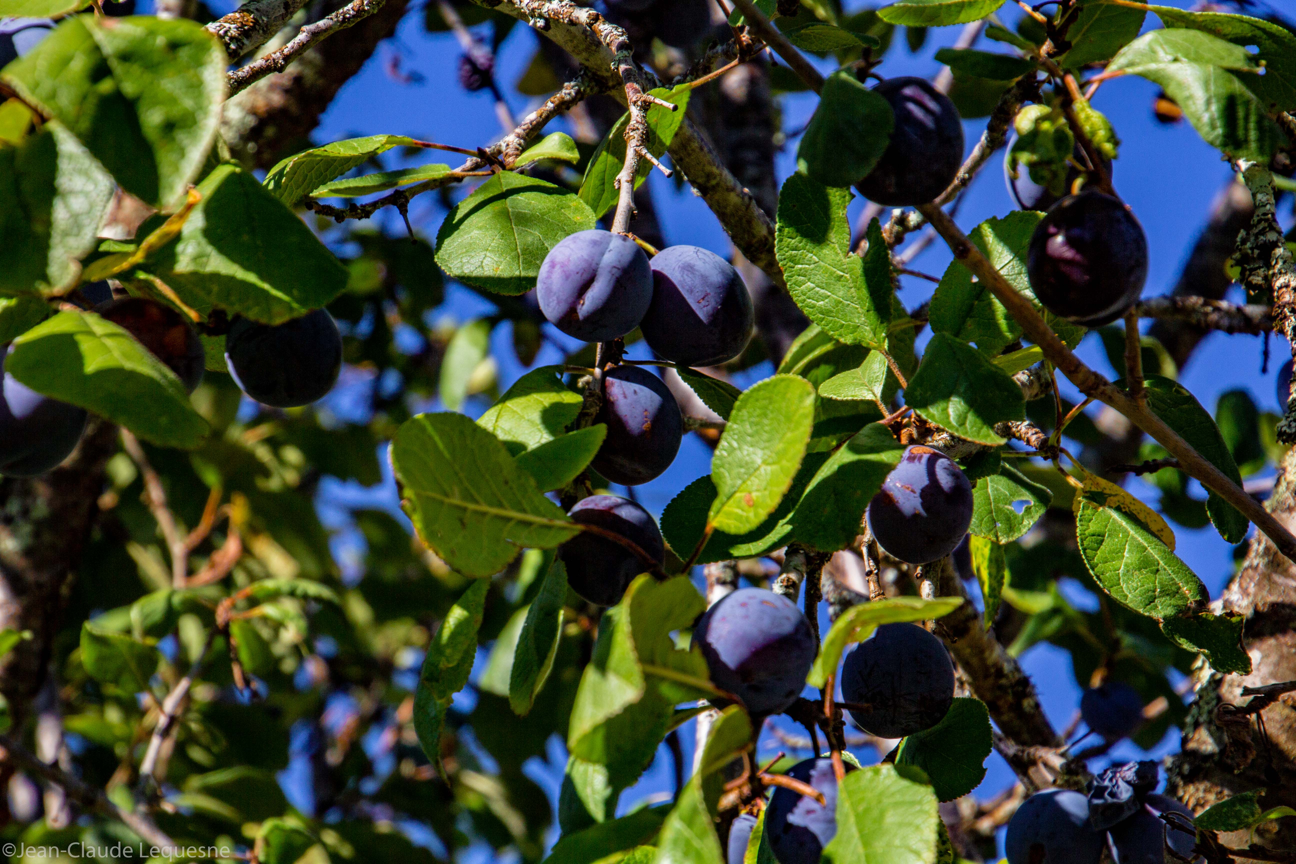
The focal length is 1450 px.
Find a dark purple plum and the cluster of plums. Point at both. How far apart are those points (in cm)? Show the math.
Dark purple plum: pixel (1087, 259), depth ~ 31.0 cm
Cluster of plums: pixel (668, 323), depth ~ 38.0 cm
Gap in the image plane ~ 8.9 cm
Depth gap = 38.0 - 31.0 = 7.0 cm
Distance = sqrt(gap in the image plane**2 + depth gap**2) = sqrt(8.9**2 + 7.0**2) = 11.3 cm
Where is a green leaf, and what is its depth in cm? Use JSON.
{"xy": [638, 678], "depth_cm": 26.6}
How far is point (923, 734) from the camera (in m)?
0.353
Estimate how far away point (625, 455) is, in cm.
37.3
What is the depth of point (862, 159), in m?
0.311
